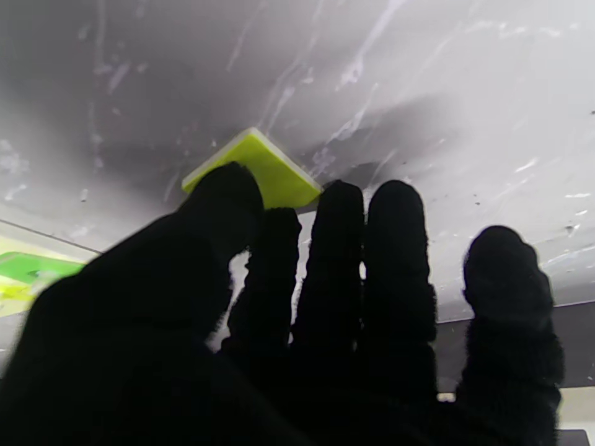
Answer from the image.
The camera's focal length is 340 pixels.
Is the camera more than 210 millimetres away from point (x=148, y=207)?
no
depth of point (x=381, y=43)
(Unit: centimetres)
about 7.7 centimetres
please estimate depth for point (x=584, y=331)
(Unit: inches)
about 15.0 inches
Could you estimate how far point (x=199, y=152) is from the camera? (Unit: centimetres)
about 10.5 centimetres
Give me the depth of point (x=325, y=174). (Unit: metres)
about 0.120 metres
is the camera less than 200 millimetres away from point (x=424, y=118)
yes
